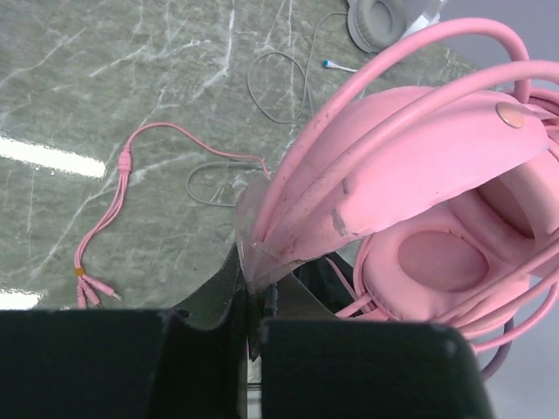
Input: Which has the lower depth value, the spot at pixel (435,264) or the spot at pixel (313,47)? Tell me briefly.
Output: It looks like the spot at pixel (435,264) is nearer.
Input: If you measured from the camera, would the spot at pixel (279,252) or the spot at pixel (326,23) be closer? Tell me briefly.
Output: Should be the spot at pixel (279,252).
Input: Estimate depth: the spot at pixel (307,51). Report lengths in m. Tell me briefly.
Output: 0.564 m, roughly.
